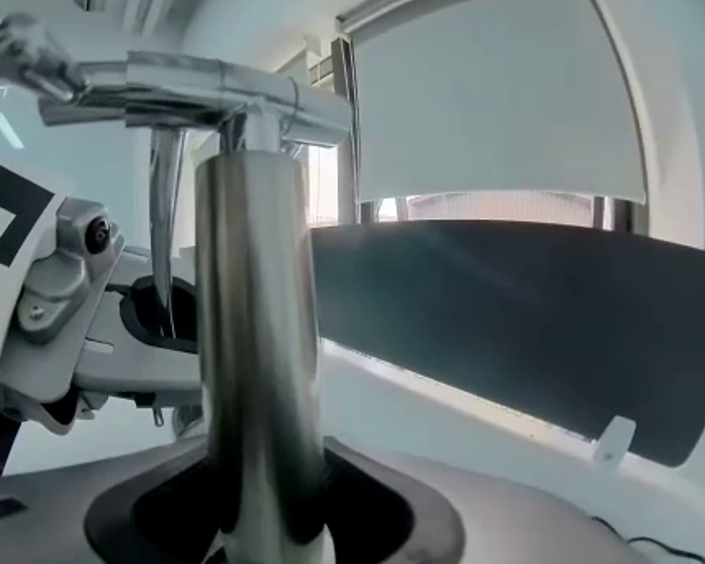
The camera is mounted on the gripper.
Where in the image can you see the thick chrome post?
(259,397)
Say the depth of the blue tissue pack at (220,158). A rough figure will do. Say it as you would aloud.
blue tissue pack not found
